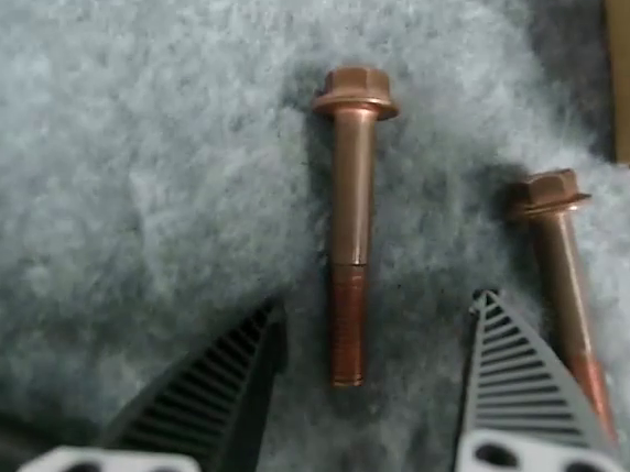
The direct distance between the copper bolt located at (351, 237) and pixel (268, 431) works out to 2.1 inches.
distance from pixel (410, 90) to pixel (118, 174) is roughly 3.2 inches
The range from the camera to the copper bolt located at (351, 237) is 5.0 inches.
